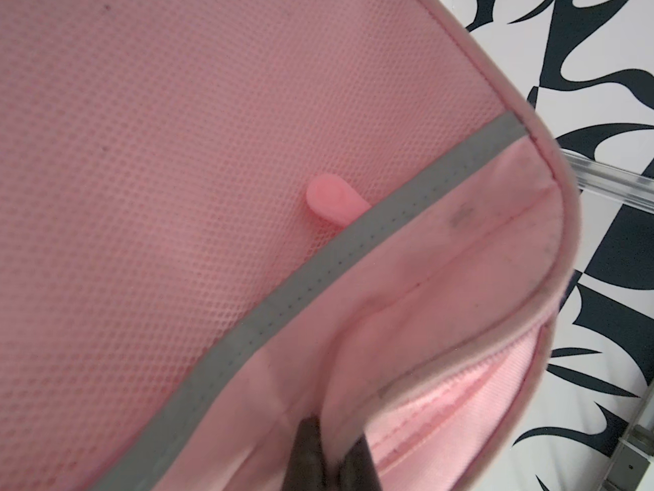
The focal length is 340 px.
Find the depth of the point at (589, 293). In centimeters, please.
55.5
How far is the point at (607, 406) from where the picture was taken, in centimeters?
50.8
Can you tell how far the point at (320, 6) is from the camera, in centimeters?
9.4
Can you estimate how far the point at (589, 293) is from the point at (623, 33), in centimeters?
35.7
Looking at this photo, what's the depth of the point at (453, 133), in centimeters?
9.3
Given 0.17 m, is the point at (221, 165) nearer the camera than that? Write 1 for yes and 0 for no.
1
